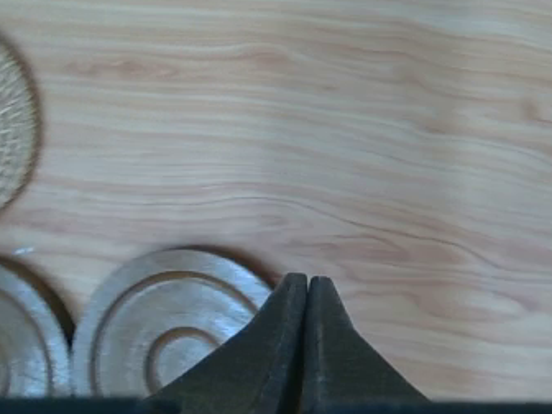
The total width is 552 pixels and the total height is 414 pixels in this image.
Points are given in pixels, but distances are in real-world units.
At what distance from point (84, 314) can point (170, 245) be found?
5.2 cm

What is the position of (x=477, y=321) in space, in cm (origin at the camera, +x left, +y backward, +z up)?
(-8.3, -25.6, -4.7)

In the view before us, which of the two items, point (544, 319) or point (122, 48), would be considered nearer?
point (544, 319)

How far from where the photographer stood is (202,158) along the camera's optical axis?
286mm

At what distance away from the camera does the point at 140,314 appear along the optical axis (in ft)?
0.968

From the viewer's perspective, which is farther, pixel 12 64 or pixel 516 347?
pixel 12 64

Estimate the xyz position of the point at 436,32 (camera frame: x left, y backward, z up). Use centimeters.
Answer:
(-6.5, -25.6, 7.1)

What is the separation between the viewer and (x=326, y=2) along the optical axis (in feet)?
0.881

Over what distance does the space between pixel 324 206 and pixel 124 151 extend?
0.095m

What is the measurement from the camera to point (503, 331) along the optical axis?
25.3 cm

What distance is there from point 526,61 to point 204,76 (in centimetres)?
13.6

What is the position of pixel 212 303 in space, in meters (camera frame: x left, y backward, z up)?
(0.027, -0.285, -0.042)

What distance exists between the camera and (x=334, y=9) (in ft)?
0.878

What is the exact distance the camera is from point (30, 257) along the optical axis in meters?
0.313

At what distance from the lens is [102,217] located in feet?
0.988

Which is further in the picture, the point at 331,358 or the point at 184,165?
the point at 184,165

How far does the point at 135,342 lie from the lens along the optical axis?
0.976ft

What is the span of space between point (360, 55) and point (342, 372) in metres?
0.199

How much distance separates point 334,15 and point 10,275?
0.623 ft

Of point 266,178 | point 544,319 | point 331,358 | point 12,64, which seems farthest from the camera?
point 12,64

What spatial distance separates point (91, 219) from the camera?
303 mm

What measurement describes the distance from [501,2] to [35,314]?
0.814 ft

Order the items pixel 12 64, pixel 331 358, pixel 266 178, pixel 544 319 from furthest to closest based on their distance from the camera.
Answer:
pixel 12 64
pixel 266 178
pixel 544 319
pixel 331 358
